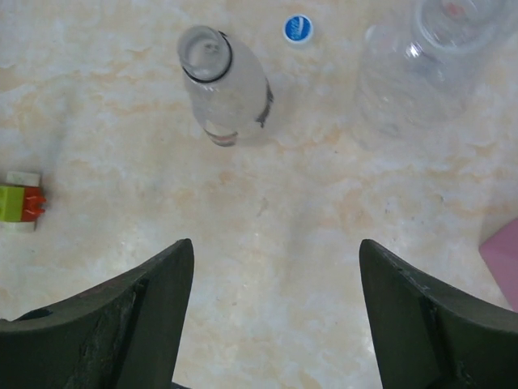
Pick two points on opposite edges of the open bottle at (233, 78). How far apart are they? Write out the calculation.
True span ≈ 5.3 cm
Endpoints: (188, 93), (263, 69)
Span in the image = √((263 - 188)² + (93 - 69)²) = 79 px
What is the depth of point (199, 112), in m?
0.24
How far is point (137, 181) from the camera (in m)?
0.35
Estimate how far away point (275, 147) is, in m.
0.34
